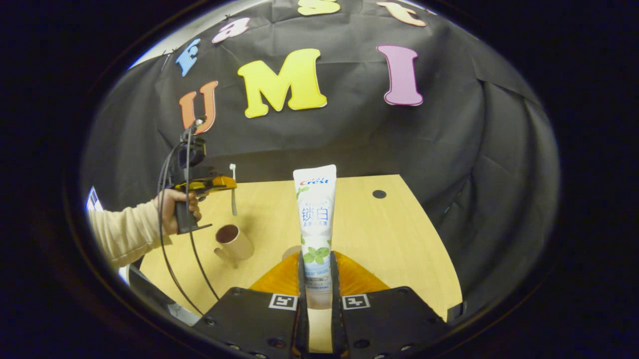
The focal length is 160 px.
farther one between the spot at 334,265 and the spot at 424,203: the spot at 424,203
farther one between the spot at 273,136 and the spot at 384,273: the spot at 273,136
farther one between the spot at 216,83 and the spot at 397,75: the spot at 216,83
the spot at 396,99 camera range: 46.1 cm
